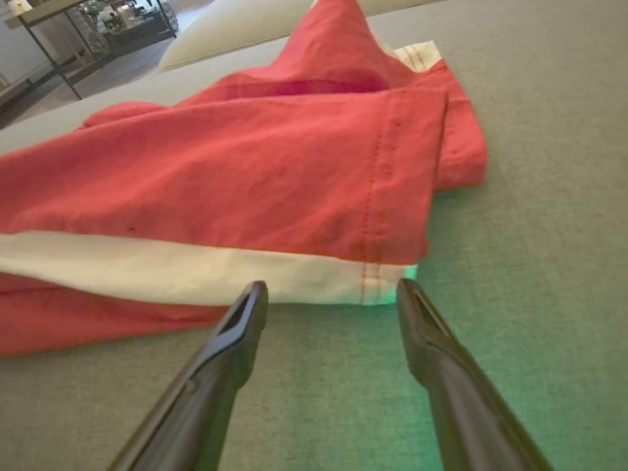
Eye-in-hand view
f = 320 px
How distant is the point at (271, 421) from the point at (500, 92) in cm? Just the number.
21.6
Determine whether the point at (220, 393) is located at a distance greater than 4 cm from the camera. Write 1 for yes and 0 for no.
1
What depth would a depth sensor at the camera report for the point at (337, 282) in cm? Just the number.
11.3
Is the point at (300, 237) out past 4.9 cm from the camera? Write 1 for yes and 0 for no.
1
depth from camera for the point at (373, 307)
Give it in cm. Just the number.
13.1
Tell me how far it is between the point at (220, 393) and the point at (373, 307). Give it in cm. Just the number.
7.6
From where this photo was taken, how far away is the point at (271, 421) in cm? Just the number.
12.0
